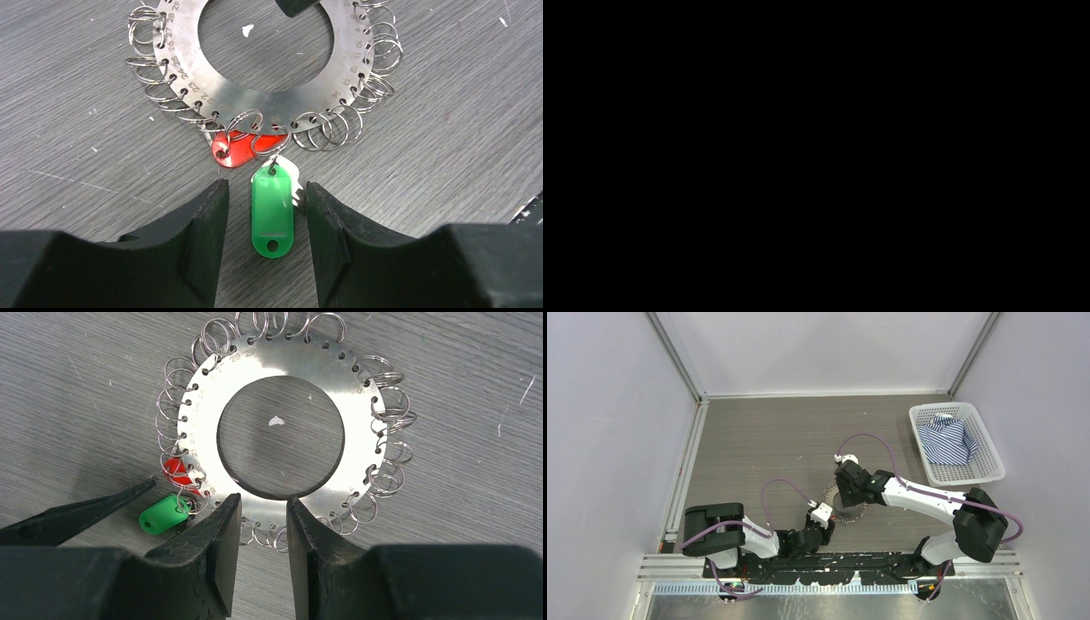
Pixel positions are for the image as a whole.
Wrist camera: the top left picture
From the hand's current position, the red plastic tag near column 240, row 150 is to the left.
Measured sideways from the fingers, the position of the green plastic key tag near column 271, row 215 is 0.1 in to the right.
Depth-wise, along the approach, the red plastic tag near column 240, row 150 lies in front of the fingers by 0.8 in.
